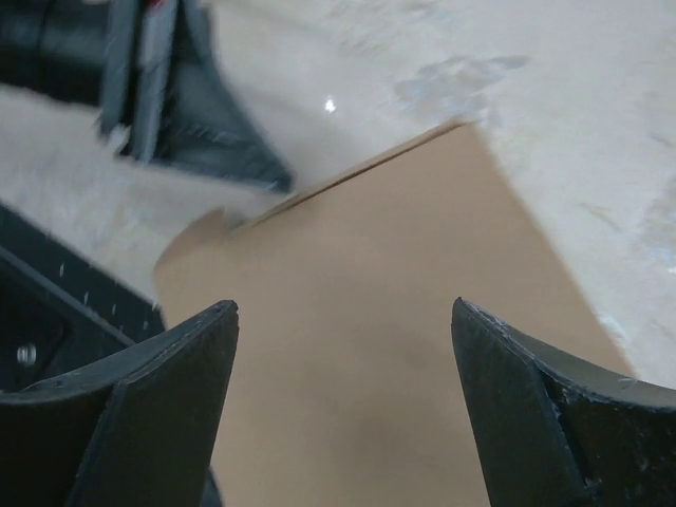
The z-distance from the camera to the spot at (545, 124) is 13 in.
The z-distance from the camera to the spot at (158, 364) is 3 in.
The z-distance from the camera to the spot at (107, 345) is 13 in.
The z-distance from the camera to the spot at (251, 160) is 9 in.
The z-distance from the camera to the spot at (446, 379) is 9 in.
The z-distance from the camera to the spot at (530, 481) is 3 in.
